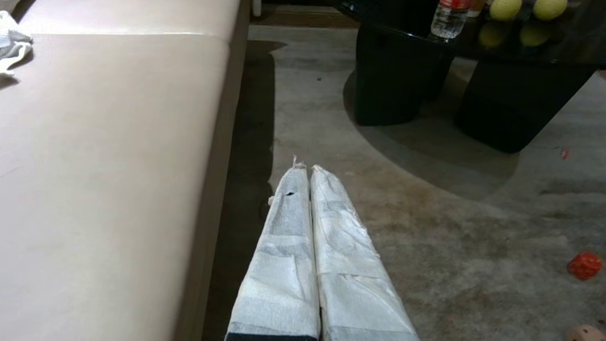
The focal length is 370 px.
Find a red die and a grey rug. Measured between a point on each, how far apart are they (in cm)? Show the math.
Red die: at (584, 266), depth ≈ 87.7 cm
Grey rug: at (480, 216), depth ≈ 103.9 cm
Gap in the image plane ≈ 19.2 cm
Depth gap = 103.9 − 87.7 = 16.2 cm
Straight-line distance = √(gap in the image plane² + depth gap²) = √(19.2² + 16.2²) = 25.1 cm
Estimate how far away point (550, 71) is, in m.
1.035
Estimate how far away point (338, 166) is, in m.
1.164
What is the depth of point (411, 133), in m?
1.310
